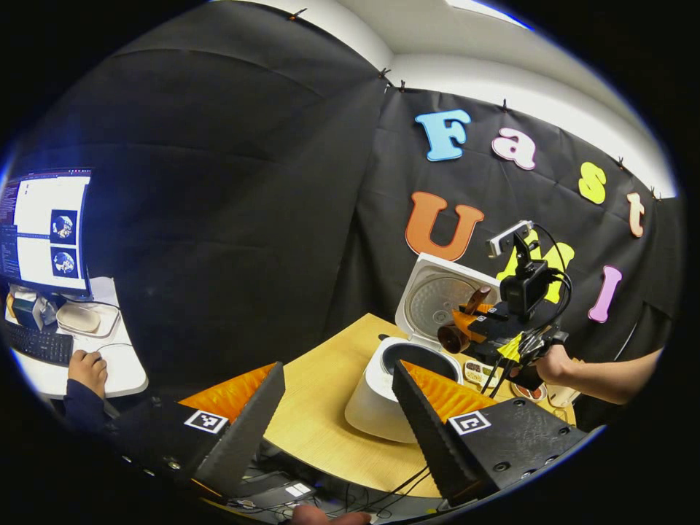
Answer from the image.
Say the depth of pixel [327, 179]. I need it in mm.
About 815 millimeters.
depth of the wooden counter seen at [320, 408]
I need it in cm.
About 39.4 centimeters.
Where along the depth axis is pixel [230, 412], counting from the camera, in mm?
About 75 millimeters.
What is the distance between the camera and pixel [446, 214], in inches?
About 34.3 inches.
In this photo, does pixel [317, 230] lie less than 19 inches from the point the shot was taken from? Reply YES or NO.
NO.
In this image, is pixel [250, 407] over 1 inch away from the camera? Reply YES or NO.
YES.
